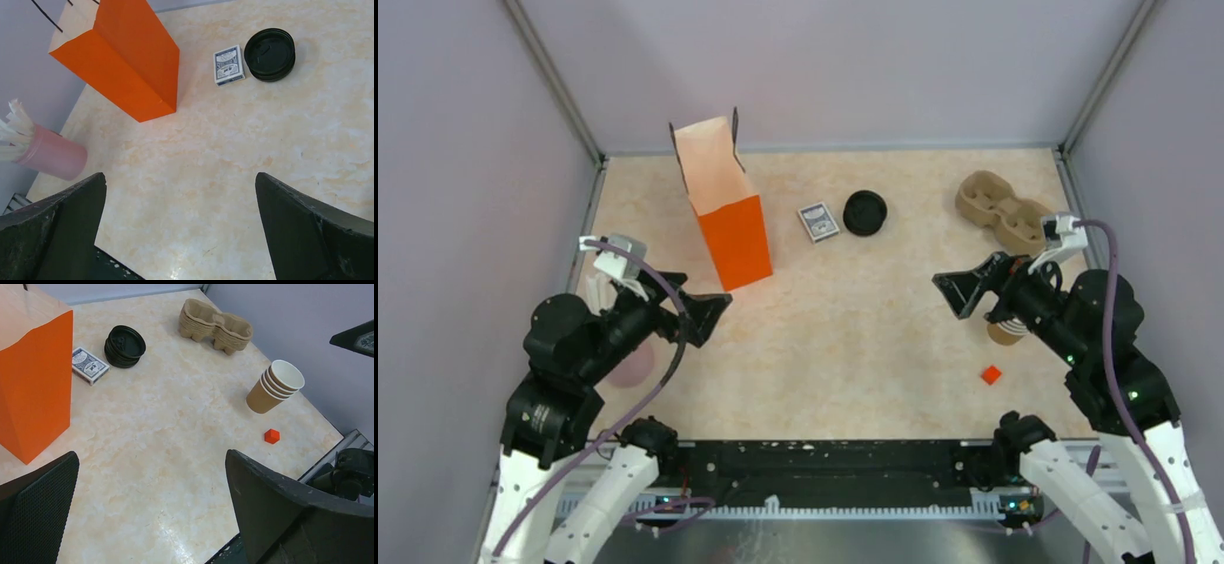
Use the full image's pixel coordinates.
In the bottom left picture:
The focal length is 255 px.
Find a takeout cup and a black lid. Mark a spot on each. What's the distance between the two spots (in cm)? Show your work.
Takeout cup: at (288, 375), depth ≈ 60.9 cm
Black lid: at (125, 345), depth ≈ 61.7 cm
Gap in the image plane ≈ 39.9 cm
Depth gap = 61.7 - 60.9 = 0.8 cm
Distance = √(gap in the image plane² + depth gap²) = √(39.9² + 0.8²) = 39.9 cm
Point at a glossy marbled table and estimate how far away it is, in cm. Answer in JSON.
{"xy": [156, 447], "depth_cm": 54.2}
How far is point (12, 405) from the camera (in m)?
0.30
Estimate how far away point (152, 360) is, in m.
0.68
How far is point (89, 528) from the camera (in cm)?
42.4
